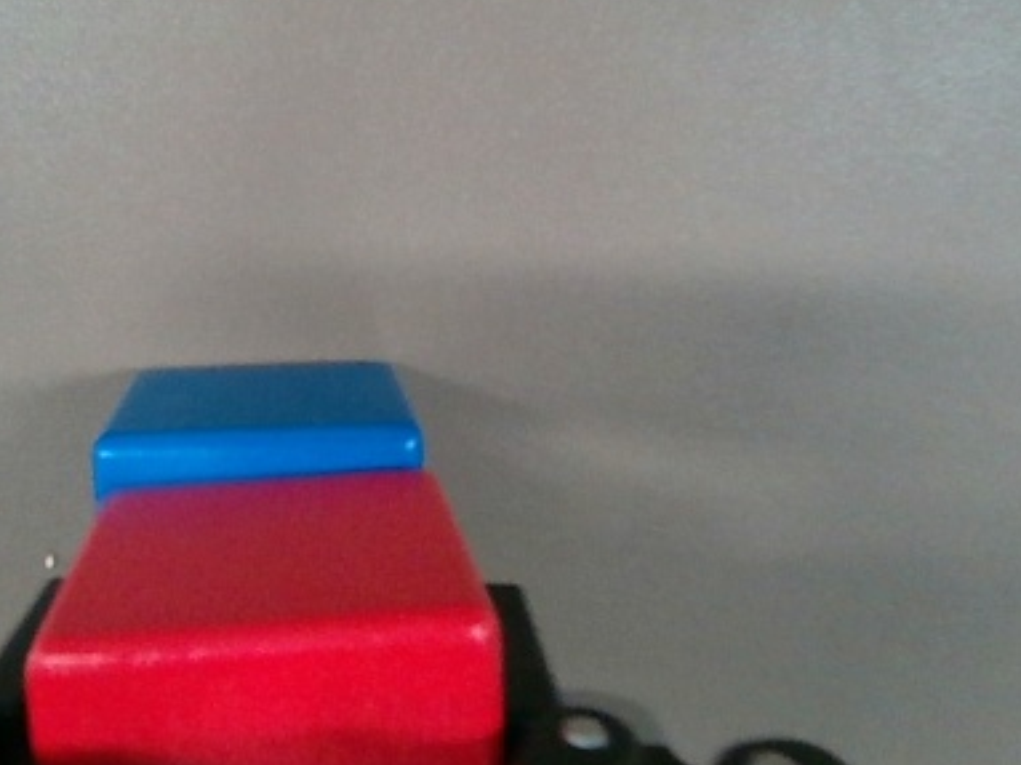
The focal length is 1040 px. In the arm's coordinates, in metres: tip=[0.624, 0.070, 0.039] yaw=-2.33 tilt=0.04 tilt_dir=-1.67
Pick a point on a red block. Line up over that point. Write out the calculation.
Red block: at (262, 646)
Spot straight below the gripper: (293, 638)
Error right in the image ≈ -0.002 m
Error up in the image ≈ 0.022 m
Image right, in the arm's axes = (cos(yaw), sin(yaw)) = (cos(-2.33), sin(-2.33)) = (-0.688, -0.725)
Image up, in the arm's axes = (-sin(yaw), cos(yaw)) = (0.725, -0.688)
Move = error right * image right + error up * image up = -0.002 * (-0.688, -0.725) + 0.022 * (0.725, -0.688) = (0.017, -0.014) m
New position = tip + move = (0.624, 0.070) + (0.017, -0.014) = (0.641, 0.056) m
Length of the move = sqrt(0.017^2 + (-0.014)^2) = 0.022 m
Lined up to begin with (within 0.02 m)? 0.022 >= 0.02, so no
